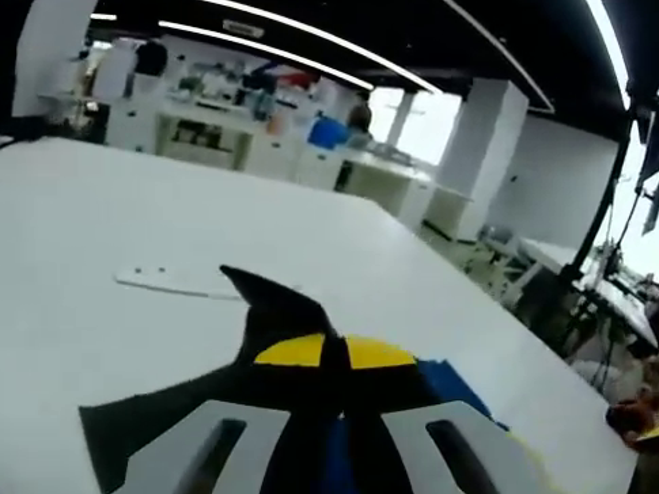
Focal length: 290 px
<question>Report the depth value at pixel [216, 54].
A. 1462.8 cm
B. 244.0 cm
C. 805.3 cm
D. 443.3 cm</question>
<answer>D. 443.3 cm</answer>
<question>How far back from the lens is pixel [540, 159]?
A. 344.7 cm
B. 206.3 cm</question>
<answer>A. 344.7 cm</answer>
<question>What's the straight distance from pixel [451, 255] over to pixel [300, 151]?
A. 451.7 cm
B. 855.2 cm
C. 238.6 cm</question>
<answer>C. 238.6 cm</answer>
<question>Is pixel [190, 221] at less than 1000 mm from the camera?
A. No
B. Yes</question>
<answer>B. Yes</answer>
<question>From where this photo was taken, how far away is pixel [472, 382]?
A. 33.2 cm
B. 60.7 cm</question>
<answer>A. 33.2 cm</answer>
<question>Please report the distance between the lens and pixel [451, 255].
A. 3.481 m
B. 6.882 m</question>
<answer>A. 3.481 m</answer>
